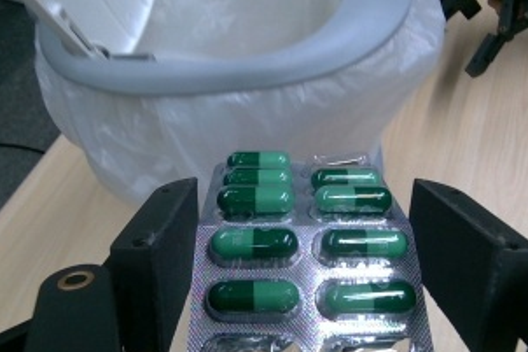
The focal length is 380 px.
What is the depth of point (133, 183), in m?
0.229
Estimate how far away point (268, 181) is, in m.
0.100
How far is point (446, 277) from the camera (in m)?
0.085
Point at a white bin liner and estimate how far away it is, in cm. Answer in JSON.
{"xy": [154, 139], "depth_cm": 20.2}
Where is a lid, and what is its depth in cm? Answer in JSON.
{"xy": [91, 4], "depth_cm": 19.7}
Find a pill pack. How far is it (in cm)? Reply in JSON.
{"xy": [308, 321], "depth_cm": 7.8}
